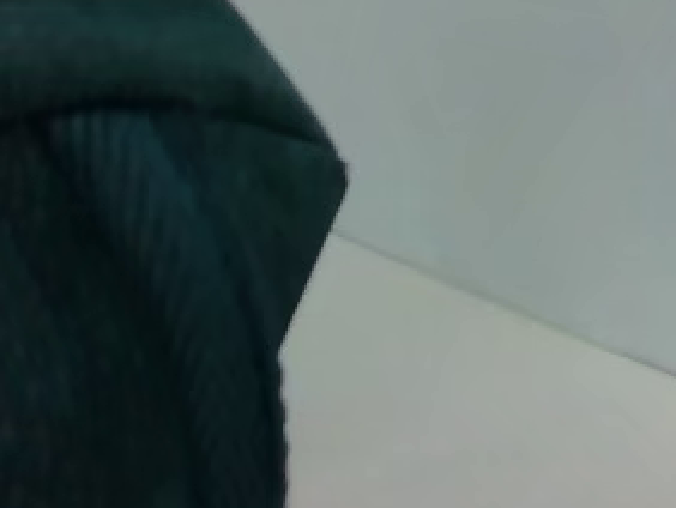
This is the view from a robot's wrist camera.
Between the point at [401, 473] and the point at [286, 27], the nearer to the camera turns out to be the point at [401, 473].
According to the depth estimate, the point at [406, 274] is 520 mm from the camera.
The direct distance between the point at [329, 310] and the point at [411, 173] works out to 56 mm.
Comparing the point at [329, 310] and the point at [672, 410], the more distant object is the point at [329, 310].
